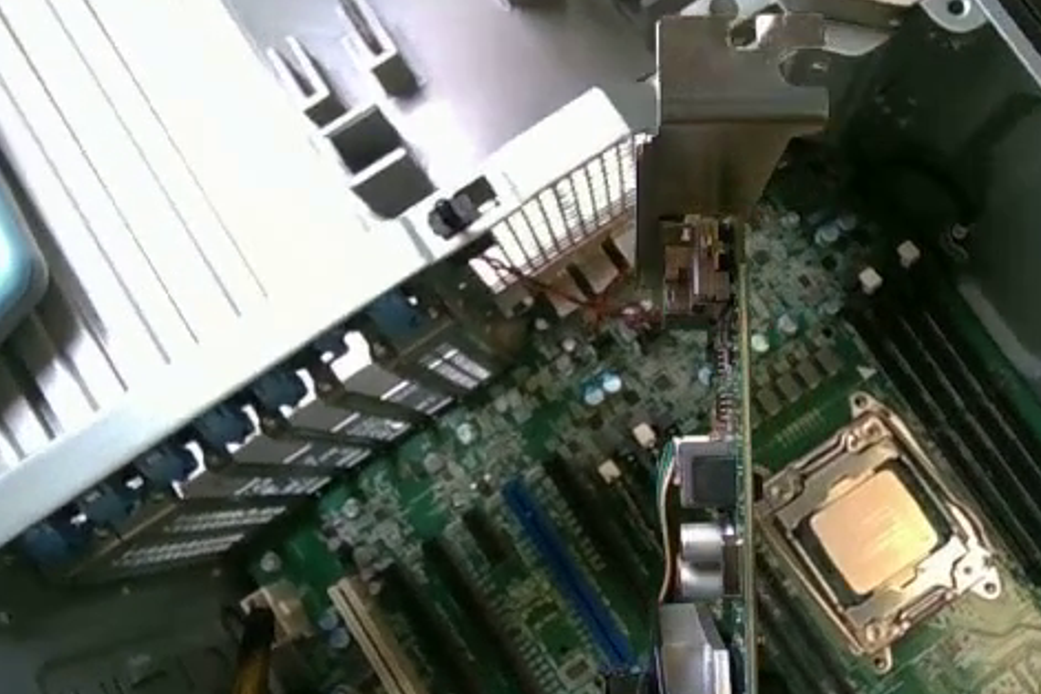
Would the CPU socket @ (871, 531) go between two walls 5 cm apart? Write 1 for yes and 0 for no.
0
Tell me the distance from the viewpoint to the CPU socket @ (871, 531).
Around 0.359 m
